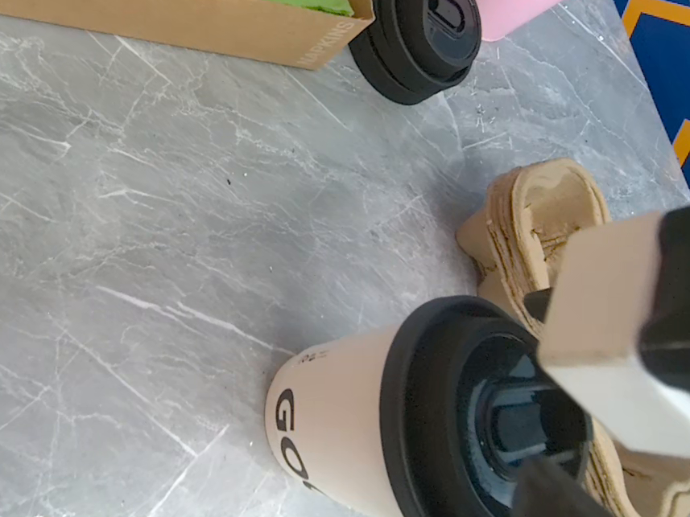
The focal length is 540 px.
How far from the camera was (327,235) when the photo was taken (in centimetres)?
33.4

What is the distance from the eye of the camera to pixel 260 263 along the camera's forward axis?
0.987ft

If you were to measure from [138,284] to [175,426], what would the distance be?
6.5 centimetres

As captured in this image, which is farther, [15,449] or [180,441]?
[180,441]

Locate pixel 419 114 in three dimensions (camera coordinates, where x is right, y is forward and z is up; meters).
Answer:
(0.053, 0.413, 0.103)

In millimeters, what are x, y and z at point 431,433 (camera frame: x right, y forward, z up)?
(26, 196, -53)

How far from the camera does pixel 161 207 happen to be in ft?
0.88

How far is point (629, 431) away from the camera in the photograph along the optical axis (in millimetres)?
109

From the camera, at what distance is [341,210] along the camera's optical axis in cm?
34.5

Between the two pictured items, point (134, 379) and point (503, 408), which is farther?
point (134, 379)

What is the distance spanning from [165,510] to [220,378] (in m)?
0.06

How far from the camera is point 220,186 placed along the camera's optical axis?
293 mm

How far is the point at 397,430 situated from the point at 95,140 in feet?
0.61

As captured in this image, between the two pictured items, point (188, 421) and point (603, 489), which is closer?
point (188, 421)

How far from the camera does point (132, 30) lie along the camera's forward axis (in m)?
0.27

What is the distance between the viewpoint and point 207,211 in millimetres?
285

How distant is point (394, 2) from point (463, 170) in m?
0.13

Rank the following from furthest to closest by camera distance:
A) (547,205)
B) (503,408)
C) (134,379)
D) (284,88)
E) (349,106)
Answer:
(547,205)
(349,106)
(284,88)
(134,379)
(503,408)

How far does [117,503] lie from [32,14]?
21.7cm

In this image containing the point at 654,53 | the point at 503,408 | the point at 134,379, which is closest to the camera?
the point at 503,408

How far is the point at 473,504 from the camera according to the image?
194mm

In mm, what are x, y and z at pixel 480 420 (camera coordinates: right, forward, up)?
(43, 202, -50)

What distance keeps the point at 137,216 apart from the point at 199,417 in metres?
0.10
